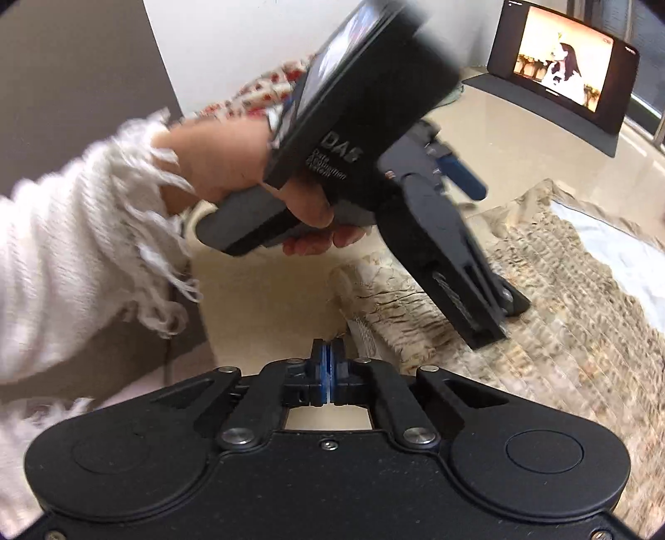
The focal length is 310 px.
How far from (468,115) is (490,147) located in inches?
3.34

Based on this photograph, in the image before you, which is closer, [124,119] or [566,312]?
[566,312]

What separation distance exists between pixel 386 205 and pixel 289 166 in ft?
0.15

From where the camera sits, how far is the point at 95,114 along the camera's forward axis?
0.28 meters

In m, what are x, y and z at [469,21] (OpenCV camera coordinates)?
(0.280, -0.495, 0.417)

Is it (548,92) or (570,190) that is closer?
(570,190)

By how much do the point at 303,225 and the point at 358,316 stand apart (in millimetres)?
66

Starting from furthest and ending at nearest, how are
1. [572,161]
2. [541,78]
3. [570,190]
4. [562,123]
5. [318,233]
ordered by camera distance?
[541,78], [562,123], [572,161], [570,190], [318,233]

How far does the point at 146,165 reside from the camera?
0.15 metres

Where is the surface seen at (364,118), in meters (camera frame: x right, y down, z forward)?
(0.012, -0.051, 0.096)

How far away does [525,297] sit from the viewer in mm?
177

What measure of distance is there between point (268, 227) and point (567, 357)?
0.21 metres

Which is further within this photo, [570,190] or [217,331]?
[570,190]

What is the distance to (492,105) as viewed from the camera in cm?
37.4

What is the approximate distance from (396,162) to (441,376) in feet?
0.31

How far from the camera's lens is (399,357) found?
172 millimetres

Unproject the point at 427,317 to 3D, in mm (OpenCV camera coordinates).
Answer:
(62, 31, 187)

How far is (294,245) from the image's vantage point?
0.19 m

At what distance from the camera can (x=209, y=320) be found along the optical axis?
206 millimetres

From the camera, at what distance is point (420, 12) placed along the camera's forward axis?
6.4 centimetres

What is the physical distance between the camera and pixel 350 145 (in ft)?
0.35

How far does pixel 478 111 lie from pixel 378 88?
1.240ft

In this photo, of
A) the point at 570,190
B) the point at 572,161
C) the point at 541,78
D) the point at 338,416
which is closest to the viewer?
the point at 338,416
